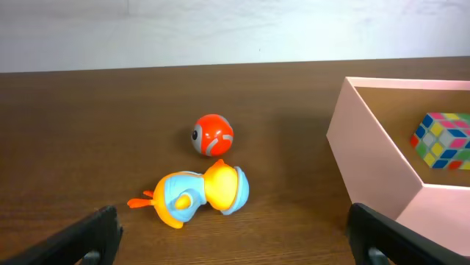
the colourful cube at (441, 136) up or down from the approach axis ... Down.
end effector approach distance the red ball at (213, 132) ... 20.8cm.
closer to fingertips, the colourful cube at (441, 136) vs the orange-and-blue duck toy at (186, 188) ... The orange-and-blue duck toy.
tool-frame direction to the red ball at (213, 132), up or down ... Down.
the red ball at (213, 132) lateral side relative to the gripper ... Left.
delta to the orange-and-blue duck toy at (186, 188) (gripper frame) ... Left: 4.9cm, then down: 8.2cm, then forward: 11.8cm.
